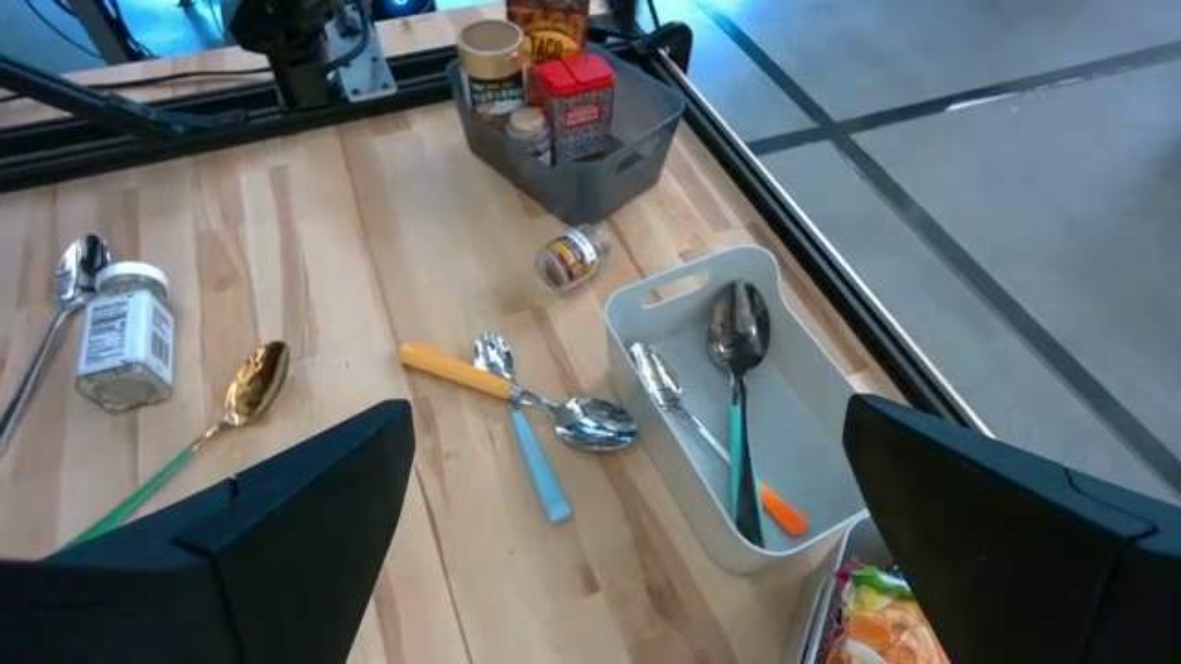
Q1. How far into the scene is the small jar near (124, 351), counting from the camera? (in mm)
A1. about 408 mm

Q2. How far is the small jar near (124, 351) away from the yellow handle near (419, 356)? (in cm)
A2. about 19.6 cm

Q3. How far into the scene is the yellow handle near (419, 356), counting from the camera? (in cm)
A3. about 45.1 cm

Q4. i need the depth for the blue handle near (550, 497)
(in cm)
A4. about 39.3 cm

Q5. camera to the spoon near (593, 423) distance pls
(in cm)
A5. about 41.8 cm

